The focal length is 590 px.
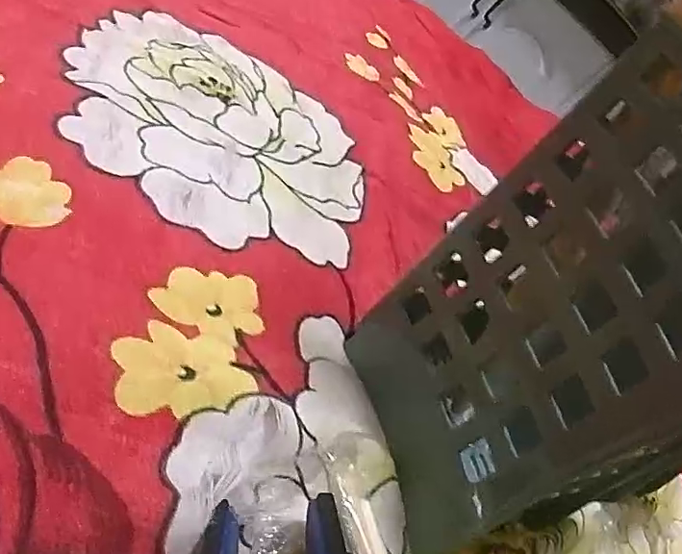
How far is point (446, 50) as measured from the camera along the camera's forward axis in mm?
447

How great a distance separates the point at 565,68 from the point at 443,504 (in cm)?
94.9

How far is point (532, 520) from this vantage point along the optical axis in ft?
0.520

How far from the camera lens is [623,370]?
108 mm

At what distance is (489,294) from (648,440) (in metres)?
0.051

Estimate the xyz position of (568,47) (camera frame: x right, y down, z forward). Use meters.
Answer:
(0.397, -0.405, 0.919)

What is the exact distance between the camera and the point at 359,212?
0.204 m

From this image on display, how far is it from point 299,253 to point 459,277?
0.156 ft

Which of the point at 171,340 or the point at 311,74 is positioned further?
the point at 311,74

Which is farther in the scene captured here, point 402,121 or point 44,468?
point 402,121

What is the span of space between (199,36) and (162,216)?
0.337 feet

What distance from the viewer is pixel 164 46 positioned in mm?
190

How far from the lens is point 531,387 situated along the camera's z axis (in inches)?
4.88

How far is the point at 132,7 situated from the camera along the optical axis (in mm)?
196

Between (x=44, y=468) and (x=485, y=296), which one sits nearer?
(x=44, y=468)

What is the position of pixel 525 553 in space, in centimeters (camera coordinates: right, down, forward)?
(5.6, 7.8, 15.4)

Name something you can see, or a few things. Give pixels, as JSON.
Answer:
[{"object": "clear wrapper", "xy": [272, 540]}]

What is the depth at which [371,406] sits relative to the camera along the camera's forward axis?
6.07 inches
